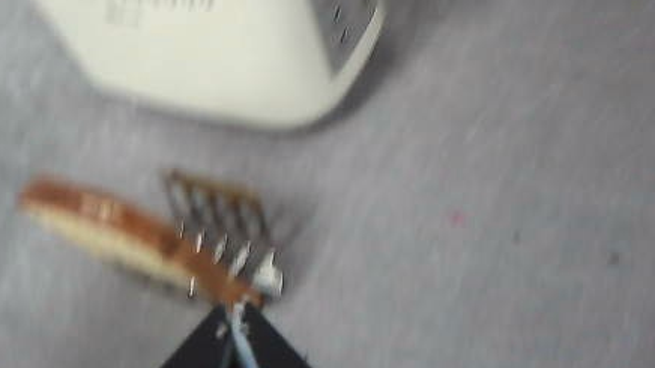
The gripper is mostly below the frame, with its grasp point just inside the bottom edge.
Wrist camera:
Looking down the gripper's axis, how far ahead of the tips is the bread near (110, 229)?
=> Still 202 millimeters.
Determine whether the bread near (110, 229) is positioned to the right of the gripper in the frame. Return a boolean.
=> false
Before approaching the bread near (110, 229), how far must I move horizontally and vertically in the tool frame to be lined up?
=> It's 62 millimeters to the left and 67 millimeters down.
